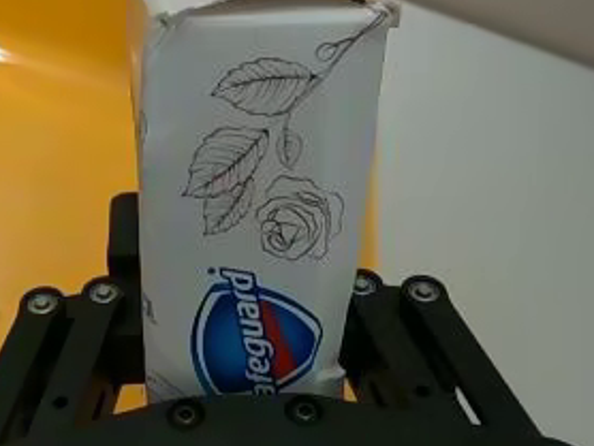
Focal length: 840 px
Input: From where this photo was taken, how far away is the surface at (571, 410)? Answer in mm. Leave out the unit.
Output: 401
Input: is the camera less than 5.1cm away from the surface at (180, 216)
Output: No
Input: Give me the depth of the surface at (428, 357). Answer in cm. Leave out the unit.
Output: 15.2
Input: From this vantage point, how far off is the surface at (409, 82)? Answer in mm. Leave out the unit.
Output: 493
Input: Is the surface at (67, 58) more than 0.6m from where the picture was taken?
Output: No
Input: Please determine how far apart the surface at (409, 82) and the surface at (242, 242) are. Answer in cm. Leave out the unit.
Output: 38.9
